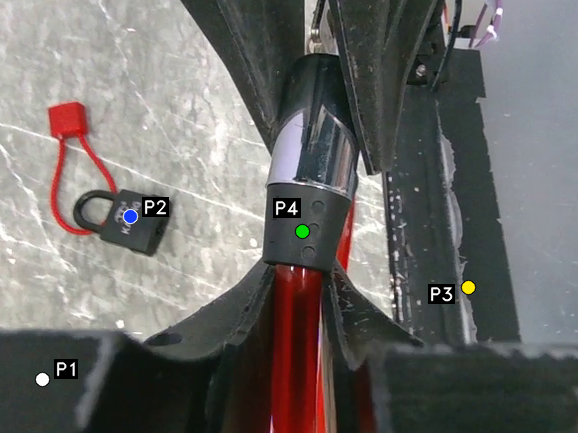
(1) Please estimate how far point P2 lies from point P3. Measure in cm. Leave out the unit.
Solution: 33.2
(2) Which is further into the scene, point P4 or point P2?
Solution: point P2
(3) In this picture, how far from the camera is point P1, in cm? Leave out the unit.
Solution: 3.4
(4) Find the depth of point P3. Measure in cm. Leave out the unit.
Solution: 41.2
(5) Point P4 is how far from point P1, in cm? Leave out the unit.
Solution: 8.3
